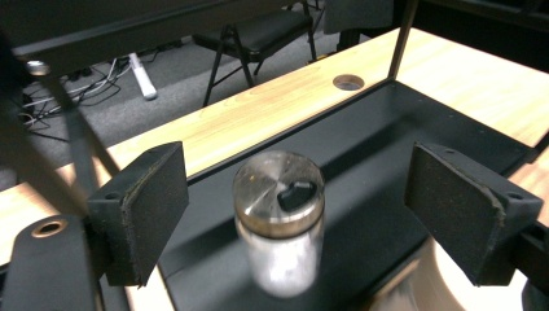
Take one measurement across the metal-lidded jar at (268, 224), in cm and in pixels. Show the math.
Real size ≈ 4.9 cm
Edges: (236, 224), (323, 224)
Size in the image = 323 − 236 = 87 px
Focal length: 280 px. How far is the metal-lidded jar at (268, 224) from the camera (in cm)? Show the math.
Distance from the camera = focal length × real size ÷ size in the image = 280 × 4.9 ÷ 87 = 15.8 cm
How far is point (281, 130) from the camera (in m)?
0.348
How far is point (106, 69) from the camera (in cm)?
189.3
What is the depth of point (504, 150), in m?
0.294
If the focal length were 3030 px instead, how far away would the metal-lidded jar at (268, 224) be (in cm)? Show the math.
Distance from the camera = focal length × real size ÷ size in the image = 3030 × 4.9 ÷ 87 = 170.7 cm
